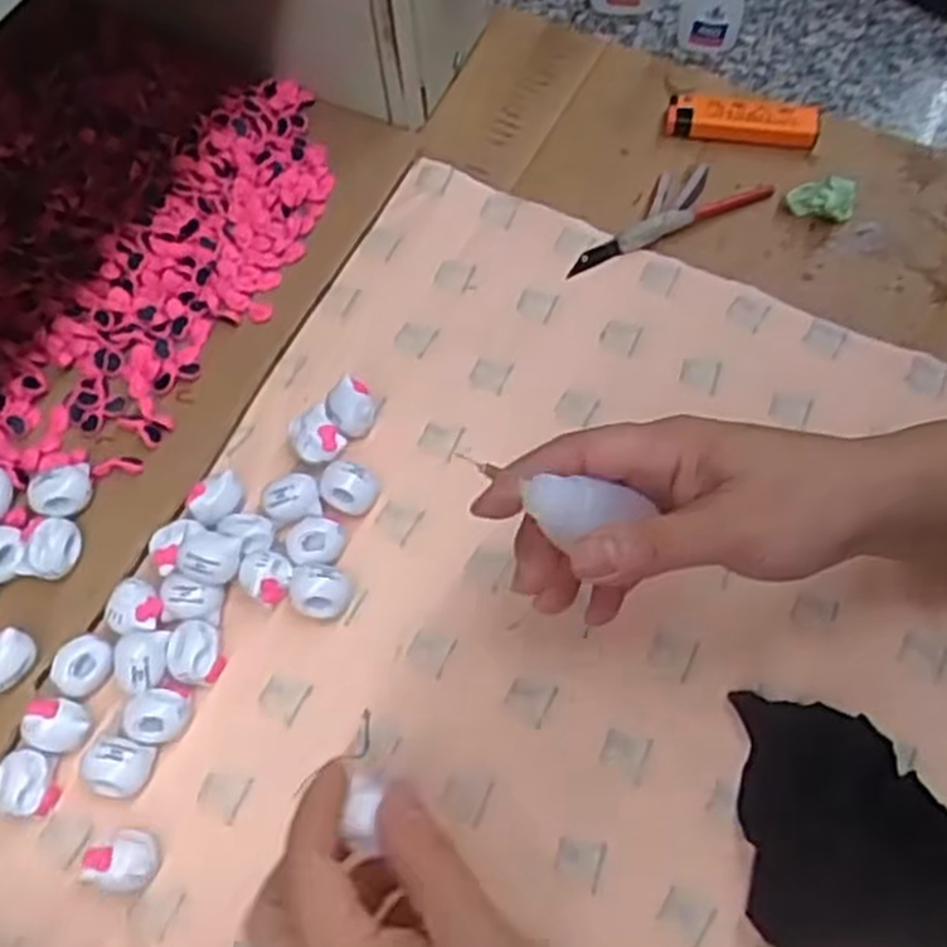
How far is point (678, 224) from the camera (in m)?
0.498
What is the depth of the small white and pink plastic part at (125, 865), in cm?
36.4
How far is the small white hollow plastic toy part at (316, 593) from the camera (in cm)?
41.5
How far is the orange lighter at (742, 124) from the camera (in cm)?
52.8
